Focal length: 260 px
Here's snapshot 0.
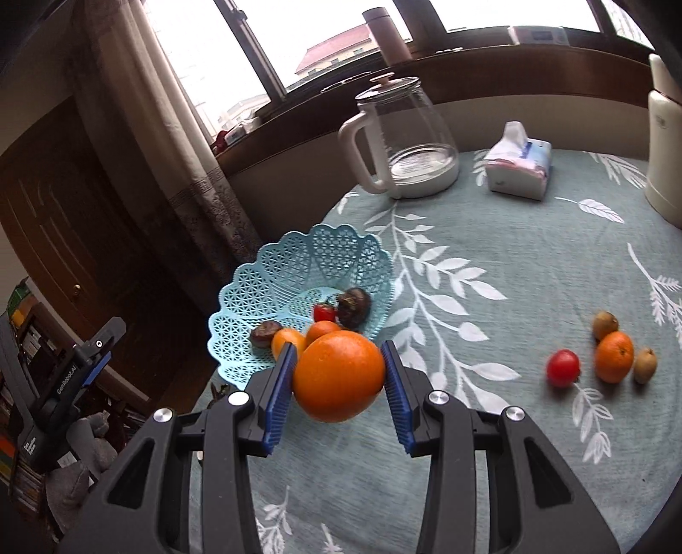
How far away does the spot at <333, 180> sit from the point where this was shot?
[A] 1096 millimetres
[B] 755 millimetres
B
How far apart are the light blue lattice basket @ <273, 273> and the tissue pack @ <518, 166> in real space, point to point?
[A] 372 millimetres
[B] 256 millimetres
A
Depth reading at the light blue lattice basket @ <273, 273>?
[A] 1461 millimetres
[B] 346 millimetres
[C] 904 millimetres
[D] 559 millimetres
B
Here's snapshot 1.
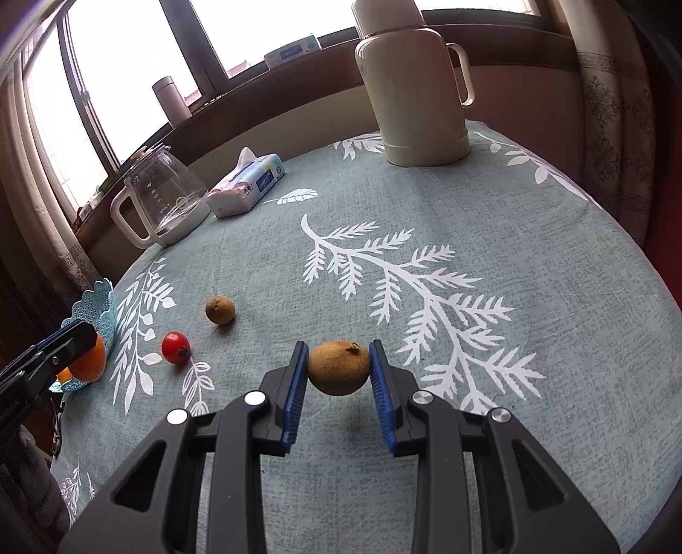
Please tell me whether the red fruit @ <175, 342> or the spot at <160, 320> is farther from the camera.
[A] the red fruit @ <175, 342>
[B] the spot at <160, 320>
B
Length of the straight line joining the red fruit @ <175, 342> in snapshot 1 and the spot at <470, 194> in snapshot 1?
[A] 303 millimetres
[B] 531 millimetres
A
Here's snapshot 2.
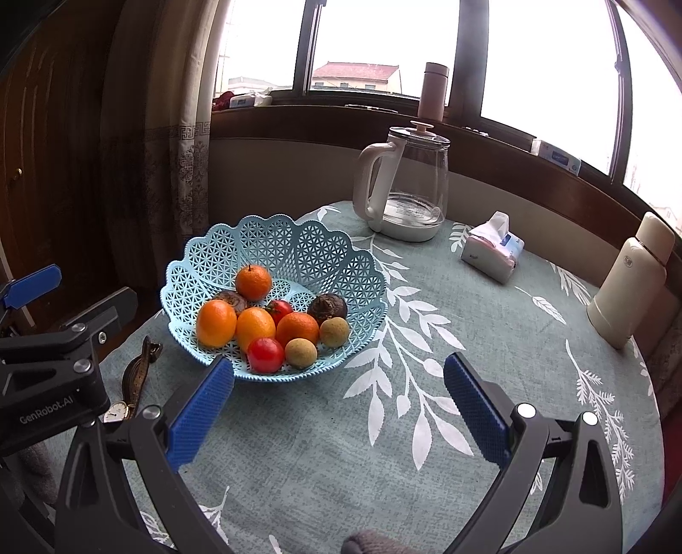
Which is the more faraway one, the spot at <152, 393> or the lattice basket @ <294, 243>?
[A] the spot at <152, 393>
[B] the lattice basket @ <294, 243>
B
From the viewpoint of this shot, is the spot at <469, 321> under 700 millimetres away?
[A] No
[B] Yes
B
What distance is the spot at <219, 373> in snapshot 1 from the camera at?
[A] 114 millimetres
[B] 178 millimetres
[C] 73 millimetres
B
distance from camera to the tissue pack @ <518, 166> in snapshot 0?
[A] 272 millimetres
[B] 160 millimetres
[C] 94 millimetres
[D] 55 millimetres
A
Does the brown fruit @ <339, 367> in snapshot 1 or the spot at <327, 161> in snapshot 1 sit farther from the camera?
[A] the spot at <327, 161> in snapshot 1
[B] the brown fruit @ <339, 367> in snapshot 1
A
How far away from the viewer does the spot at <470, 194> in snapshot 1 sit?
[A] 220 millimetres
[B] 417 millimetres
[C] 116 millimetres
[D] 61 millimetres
A
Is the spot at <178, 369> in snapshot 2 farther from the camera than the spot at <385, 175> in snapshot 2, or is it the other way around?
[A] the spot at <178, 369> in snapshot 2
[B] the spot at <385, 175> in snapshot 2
B
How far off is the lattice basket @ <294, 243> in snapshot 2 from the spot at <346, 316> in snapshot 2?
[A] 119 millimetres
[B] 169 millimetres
A
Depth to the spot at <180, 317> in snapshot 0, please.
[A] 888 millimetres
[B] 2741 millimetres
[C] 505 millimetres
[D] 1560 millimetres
D
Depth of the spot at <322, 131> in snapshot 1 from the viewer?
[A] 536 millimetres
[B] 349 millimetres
A
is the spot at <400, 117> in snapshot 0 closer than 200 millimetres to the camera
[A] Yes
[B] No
B
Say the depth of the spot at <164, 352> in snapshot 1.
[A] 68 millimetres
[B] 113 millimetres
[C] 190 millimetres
C
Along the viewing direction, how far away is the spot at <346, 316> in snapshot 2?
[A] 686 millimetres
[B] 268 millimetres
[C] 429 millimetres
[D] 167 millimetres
B
